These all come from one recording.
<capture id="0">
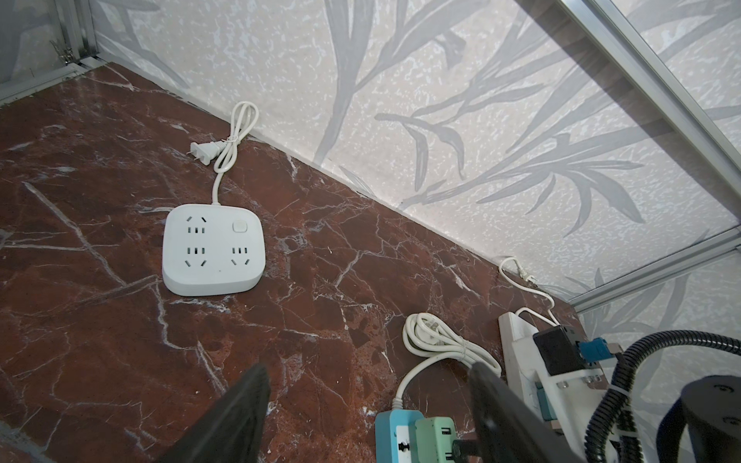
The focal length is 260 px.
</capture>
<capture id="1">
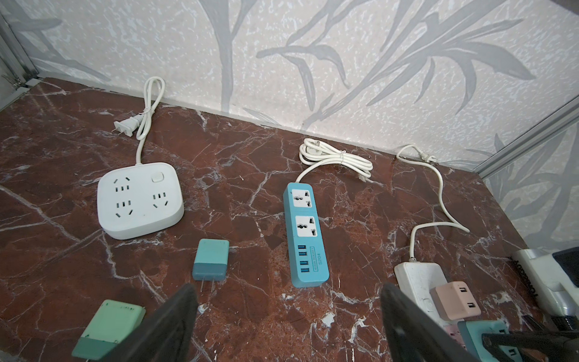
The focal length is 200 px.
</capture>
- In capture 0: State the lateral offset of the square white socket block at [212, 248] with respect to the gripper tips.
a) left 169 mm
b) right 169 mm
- a
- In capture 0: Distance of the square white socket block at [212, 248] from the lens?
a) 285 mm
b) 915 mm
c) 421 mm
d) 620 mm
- a
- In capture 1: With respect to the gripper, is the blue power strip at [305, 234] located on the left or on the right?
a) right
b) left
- a
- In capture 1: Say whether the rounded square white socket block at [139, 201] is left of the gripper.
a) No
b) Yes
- b
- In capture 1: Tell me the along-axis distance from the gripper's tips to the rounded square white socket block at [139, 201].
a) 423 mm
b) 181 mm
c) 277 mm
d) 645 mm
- b
